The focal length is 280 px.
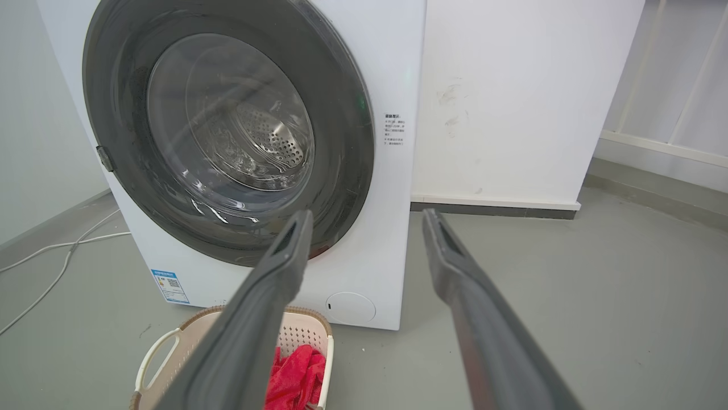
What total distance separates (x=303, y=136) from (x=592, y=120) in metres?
0.97

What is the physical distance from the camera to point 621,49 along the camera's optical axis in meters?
0.80

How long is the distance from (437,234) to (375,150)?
0.33m

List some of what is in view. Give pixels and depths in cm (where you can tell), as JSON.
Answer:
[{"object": "white washing machine", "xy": [397, 228], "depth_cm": 51.0}, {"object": "white plastic basket", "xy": [153, 355]}, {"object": "white wall", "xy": [512, 103], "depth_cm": 92.3}]

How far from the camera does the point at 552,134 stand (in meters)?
0.95

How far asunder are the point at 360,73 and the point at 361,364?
1.926 feet

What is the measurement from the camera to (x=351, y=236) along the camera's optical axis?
0.53 m

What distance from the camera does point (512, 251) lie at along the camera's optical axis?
0.93m

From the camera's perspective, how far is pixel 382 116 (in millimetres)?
417

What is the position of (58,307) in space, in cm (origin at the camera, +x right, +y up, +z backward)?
(-86.6, -29.9, -76.2)

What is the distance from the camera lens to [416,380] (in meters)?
0.59

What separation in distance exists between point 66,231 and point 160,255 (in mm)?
850

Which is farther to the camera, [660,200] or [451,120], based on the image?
[660,200]

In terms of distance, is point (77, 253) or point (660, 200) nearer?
point (77, 253)

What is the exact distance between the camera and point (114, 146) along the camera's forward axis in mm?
479

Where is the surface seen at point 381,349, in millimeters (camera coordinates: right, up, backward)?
(47, -341, -653)

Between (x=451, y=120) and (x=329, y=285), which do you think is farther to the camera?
(x=451, y=120)

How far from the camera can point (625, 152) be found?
4.386 feet
